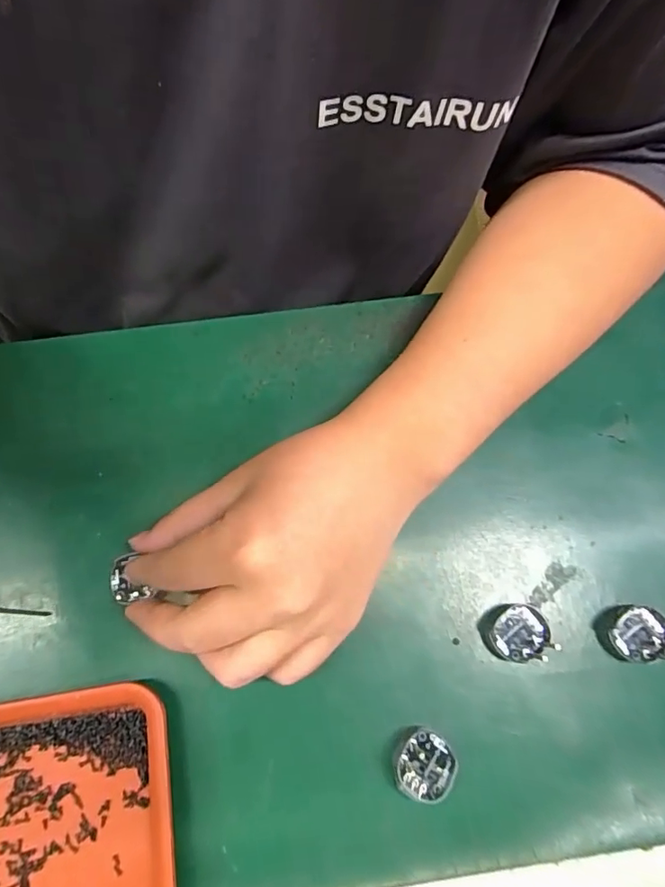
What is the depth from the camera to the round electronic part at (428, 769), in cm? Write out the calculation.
Edge pixels: (424, 727), (424, 803)
Real size across the view ≈ 3.5 cm
Size in the image = 803 - 727 = 76 px
Focal length ≈ 500 px
Depth = focal length · real size / size in the image = 500 · 3.5 / 76 = 23.0 cm
